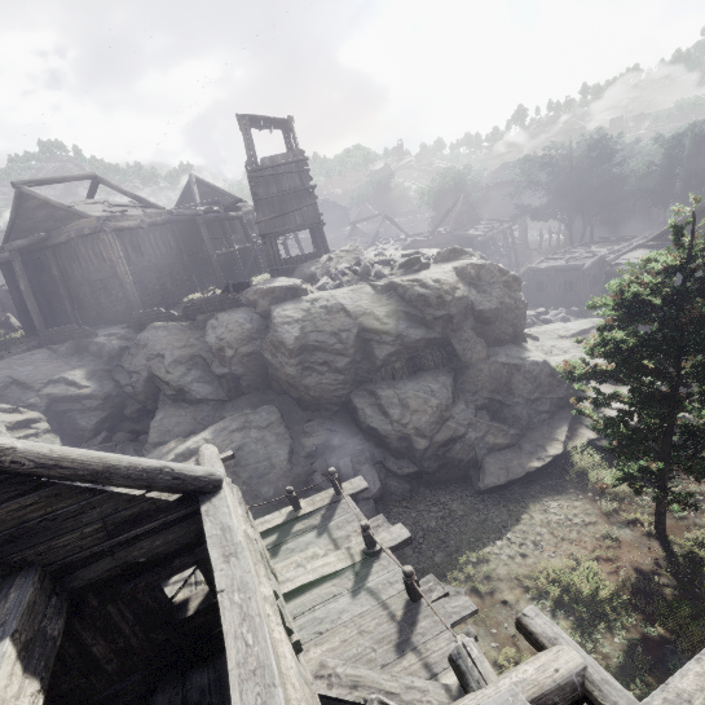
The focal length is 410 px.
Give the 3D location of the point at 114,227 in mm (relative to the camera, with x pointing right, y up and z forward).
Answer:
(-13125, 6891, 23569)

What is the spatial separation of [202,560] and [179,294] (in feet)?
77.2

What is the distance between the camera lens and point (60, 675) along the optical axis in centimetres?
614

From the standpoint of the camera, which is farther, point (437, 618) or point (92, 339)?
point (92, 339)

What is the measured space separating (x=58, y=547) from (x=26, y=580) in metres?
0.46

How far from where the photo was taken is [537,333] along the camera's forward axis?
2190cm

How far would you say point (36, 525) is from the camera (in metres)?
5.38

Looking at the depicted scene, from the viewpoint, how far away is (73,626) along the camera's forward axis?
19.7 feet

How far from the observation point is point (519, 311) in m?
17.6

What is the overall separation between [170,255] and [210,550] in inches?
1003

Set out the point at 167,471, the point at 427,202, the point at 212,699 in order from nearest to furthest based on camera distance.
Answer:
the point at 167,471 → the point at 212,699 → the point at 427,202

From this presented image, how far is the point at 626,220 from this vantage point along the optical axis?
48710mm

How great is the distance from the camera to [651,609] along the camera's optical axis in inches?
344

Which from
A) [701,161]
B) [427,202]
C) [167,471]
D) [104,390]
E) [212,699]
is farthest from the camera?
[427,202]

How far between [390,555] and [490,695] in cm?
467

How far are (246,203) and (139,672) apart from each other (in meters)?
33.7

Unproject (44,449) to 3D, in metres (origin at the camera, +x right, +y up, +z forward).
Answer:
(-3.85, -1.22, 5.23)

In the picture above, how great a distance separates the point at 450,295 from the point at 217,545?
1249 cm

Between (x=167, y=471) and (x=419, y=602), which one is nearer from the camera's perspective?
(x=167, y=471)

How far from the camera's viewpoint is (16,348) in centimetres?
2313

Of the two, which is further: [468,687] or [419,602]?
[419,602]

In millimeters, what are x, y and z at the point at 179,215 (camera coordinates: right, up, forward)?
(-11022, 8699, 27138)

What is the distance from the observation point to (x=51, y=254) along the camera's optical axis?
24.8 m
